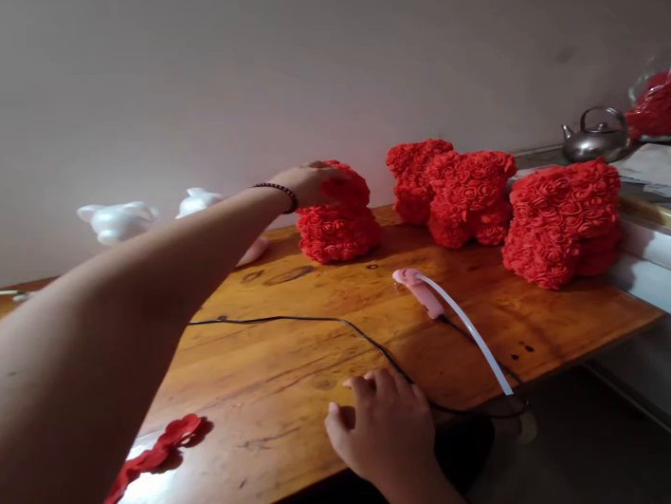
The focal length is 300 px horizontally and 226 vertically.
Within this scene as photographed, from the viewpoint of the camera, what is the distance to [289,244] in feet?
2.472

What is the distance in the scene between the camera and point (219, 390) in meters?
0.425

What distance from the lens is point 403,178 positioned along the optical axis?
643 mm

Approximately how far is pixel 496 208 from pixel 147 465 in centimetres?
64.6

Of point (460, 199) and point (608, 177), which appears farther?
point (460, 199)

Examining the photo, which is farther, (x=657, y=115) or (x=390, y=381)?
(x=657, y=115)

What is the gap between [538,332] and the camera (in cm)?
36.2

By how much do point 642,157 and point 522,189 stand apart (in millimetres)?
457

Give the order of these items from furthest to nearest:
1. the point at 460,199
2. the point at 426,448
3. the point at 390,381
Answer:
the point at 460,199, the point at 390,381, the point at 426,448

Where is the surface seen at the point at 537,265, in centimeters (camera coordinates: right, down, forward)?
(30.9, 2.7, 40.2)

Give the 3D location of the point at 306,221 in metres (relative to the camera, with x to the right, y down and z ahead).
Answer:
(-0.048, -0.074, 0.575)

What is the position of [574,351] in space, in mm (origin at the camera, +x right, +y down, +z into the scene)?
(302, 170, 318)

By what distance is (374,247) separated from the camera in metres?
0.648

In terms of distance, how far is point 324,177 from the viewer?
45.4 centimetres

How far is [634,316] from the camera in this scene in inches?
13.34

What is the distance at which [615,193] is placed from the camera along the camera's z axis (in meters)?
0.327

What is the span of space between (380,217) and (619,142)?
604mm

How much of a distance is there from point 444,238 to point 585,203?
0.892 feet

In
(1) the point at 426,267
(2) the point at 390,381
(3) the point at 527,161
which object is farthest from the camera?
(3) the point at 527,161

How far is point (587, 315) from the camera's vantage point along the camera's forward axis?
36.3 centimetres

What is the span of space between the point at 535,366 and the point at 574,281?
22.8 cm

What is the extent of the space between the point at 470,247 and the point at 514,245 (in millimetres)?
143

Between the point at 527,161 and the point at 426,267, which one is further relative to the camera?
the point at 527,161
